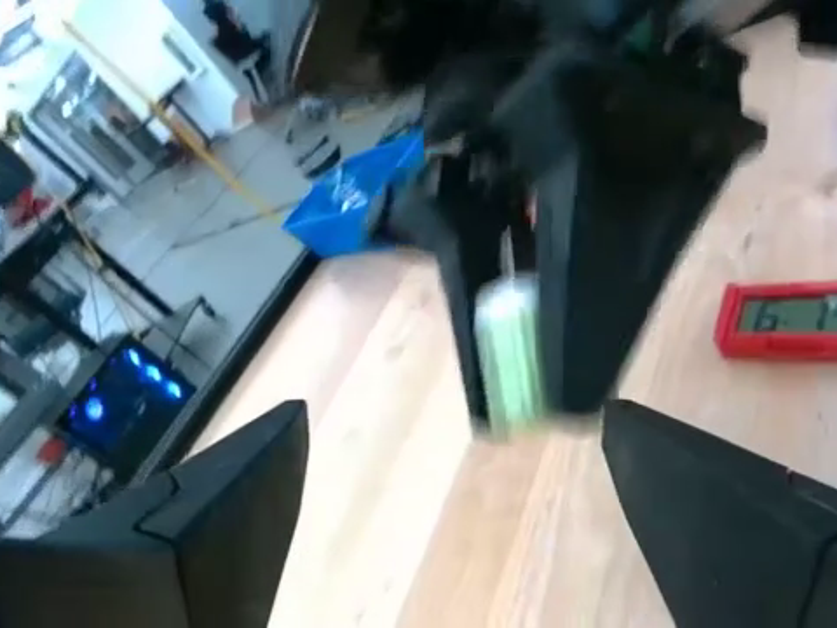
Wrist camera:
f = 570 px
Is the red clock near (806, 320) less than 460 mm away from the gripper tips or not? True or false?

True

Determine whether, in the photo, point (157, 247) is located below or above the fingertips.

Above

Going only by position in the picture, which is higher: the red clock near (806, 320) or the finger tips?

The red clock near (806, 320)

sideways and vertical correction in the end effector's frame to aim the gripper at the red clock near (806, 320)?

Right 161 mm, down 25 mm

